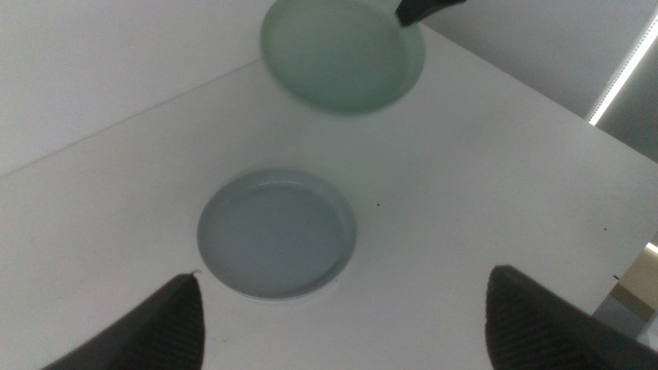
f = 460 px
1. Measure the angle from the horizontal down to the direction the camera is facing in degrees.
51 degrees
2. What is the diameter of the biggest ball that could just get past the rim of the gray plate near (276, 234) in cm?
17 centimeters
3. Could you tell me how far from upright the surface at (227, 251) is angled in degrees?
87 degrees
